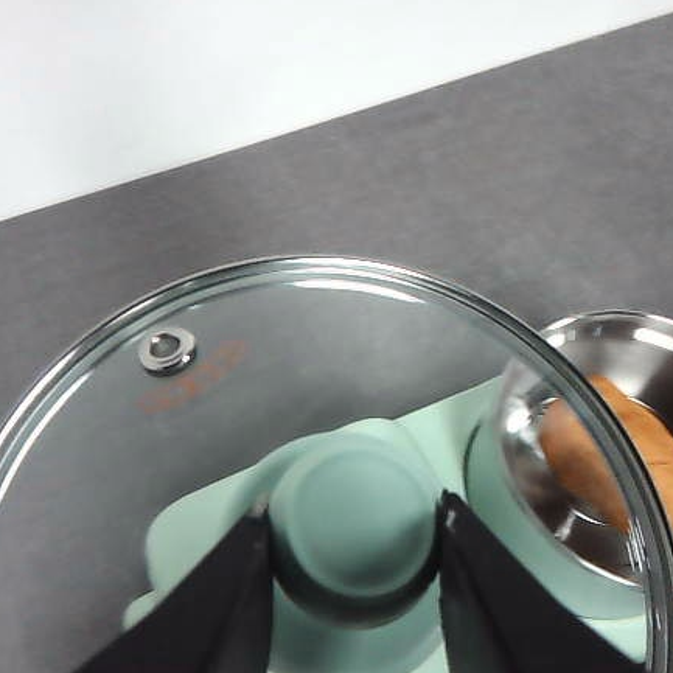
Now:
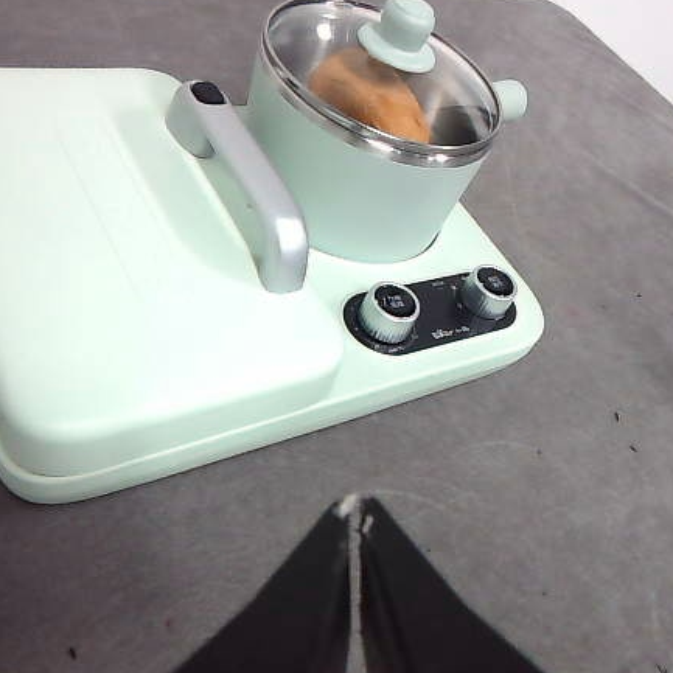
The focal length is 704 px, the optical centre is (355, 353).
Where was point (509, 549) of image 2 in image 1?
out of view
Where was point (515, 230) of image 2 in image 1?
out of view
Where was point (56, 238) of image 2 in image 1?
out of view
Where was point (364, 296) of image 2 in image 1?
out of view
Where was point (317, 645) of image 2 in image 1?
on the gripper
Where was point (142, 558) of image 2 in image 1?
out of view
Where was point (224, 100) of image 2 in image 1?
hidden
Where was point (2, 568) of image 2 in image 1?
out of view
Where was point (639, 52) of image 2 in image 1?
out of view
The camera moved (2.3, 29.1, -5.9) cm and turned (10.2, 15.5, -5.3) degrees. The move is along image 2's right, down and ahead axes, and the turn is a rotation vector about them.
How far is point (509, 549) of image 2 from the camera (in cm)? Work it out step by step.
Match in image 1: out of view, so can't triangulate
Estimated depth ≈ 42.5 cm
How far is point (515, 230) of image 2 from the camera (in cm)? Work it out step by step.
Match in image 1: out of view, so can't triangulate
Estimated depth ≈ 64.4 cm
